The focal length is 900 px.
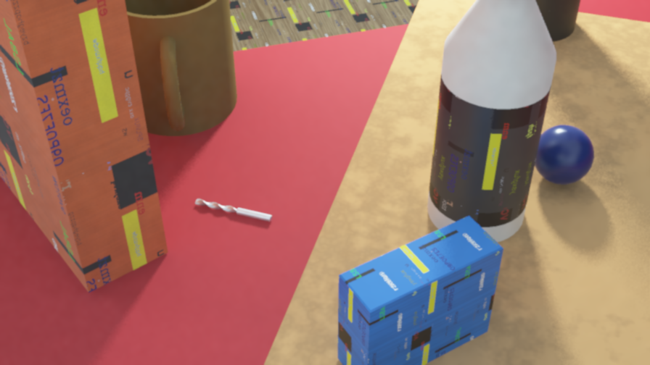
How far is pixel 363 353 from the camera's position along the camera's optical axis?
46.1cm

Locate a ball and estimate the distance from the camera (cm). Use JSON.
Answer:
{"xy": [564, 154], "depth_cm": 57.9}

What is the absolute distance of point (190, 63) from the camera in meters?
0.608

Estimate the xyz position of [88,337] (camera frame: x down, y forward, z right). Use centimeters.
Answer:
(8.8, 51.1, -13.4)

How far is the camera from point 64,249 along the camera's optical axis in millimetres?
538

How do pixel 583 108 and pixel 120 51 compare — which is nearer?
pixel 120 51

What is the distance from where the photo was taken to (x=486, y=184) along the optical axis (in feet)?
1.740

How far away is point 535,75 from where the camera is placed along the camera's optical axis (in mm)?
484

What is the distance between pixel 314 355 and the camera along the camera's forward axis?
50.1cm

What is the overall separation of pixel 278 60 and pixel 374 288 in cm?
31.7

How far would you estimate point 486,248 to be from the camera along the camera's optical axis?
0.465m

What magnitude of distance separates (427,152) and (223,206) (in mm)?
150

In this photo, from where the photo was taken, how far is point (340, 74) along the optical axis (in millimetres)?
702

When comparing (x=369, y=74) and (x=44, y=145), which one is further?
(x=369, y=74)

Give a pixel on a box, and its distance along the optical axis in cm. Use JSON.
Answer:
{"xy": [419, 298], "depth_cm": 45.1}

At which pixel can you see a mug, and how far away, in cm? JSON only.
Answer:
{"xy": [194, 59], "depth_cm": 60.7}

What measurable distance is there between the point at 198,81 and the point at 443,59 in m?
0.191

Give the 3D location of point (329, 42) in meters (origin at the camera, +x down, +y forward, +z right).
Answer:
(-0.115, 0.736, 0.004)

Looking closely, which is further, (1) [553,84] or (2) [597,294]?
(1) [553,84]

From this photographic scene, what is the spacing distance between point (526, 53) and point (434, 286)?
13.5 centimetres
